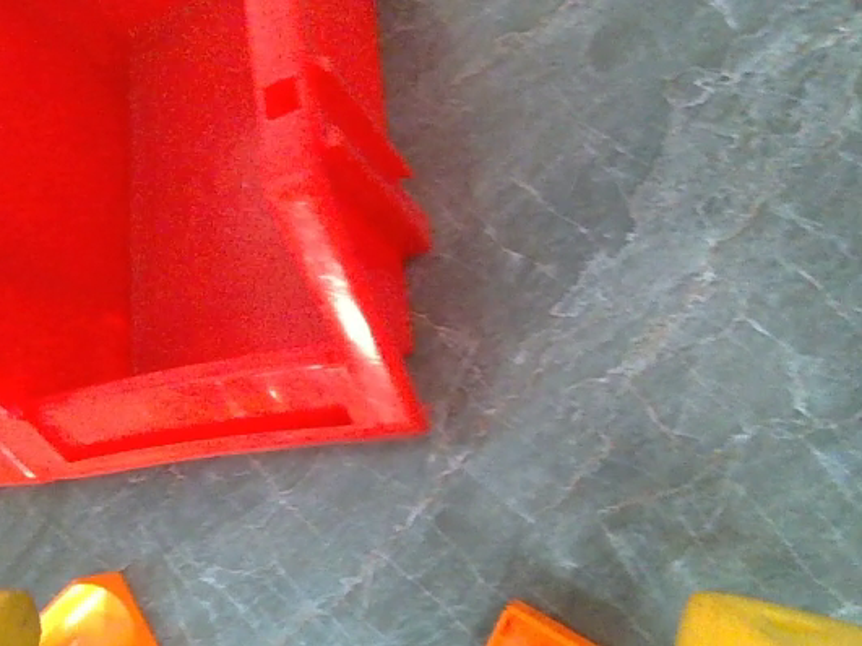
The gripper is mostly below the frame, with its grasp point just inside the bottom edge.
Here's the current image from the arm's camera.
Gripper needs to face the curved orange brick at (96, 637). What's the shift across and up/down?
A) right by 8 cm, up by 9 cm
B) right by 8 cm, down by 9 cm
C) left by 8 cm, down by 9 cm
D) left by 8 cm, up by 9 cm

C

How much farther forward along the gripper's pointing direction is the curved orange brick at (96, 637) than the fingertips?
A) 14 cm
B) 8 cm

B

